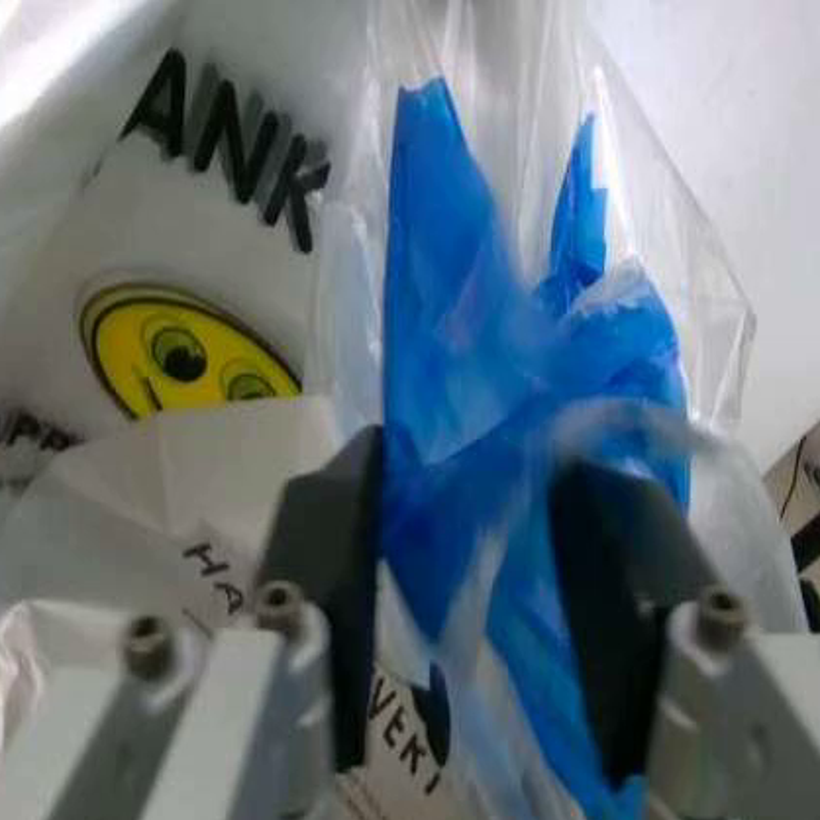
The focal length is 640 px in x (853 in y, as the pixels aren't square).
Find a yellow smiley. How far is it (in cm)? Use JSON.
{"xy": [167, 352], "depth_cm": 27.6}
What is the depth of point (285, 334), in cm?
27.6
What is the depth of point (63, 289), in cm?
25.4
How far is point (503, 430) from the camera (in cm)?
12.7
